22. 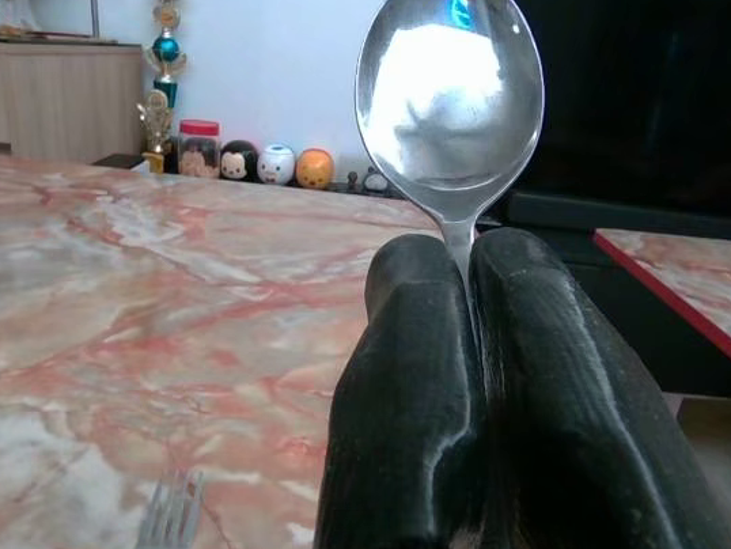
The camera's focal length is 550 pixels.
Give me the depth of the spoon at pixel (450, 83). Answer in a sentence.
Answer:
The estimated depth of the spoon at pixel (450, 83) from the camera is 11.2 cm.
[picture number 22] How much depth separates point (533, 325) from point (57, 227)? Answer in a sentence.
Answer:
Seen from the camera, point (57, 227) lies further off than point (533, 325) by about 53.6 cm.
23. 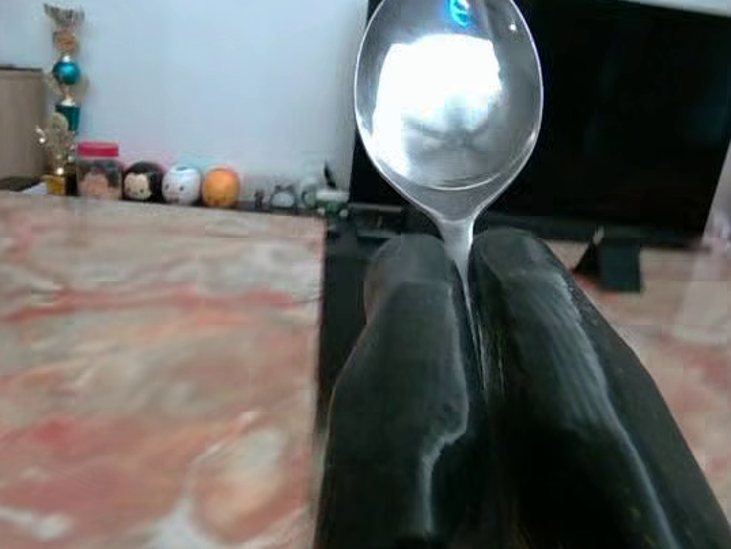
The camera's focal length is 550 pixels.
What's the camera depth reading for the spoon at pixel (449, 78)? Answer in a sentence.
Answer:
The camera is separated from the spoon at pixel (449, 78) by 11.3 cm.
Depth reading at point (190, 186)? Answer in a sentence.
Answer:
In this image, the depth of point (190, 186) is roughly 149.5 cm.
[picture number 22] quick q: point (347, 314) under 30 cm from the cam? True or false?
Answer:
false
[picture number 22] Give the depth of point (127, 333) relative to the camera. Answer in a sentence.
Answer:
From where the picture was taken, point (127, 333) is about 41.7 cm away.
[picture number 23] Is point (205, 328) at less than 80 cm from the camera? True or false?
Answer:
true
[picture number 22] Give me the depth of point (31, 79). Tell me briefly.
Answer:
From the lens, point (31, 79) is about 97.9 cm away.
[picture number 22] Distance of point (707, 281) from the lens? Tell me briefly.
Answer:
The picture puts point (707, 281) at a depth of 67.7 cm.
